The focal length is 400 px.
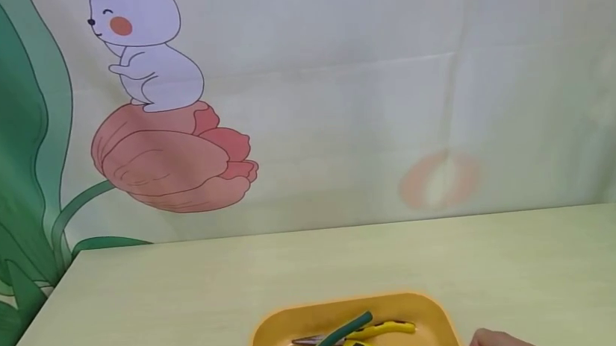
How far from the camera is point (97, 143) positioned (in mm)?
592

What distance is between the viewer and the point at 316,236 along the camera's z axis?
784 millimetres

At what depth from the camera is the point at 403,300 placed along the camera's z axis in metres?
0.52

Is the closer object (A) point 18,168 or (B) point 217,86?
(B) point 217,86

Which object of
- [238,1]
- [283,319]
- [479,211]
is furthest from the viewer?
[479,211]

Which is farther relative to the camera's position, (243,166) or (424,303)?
(243,166)

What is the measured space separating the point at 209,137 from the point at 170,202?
0.16 meters

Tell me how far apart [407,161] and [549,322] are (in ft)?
1.03

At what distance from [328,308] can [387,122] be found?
29.9cm

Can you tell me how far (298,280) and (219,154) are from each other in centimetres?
26.7

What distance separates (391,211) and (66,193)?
534 mm

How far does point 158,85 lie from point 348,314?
1.374 feet

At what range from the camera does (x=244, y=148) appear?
602mm

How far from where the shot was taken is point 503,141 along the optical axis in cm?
63.1

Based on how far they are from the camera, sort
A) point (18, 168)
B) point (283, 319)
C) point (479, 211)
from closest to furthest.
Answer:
point (283, 319), point (18, 168), point (479, 211)

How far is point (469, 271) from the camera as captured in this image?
2.073 ft

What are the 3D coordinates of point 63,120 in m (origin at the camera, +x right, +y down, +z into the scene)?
(-0.332, -0.080, 0.563)

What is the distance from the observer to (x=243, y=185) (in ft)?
2.13

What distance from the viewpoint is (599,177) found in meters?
0.67

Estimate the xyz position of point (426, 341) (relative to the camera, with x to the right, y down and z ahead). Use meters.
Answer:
(0.152, 0.241, 0.512)

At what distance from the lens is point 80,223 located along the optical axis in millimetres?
710

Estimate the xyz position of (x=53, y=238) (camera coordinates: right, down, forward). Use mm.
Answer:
(-428, 123, 712)
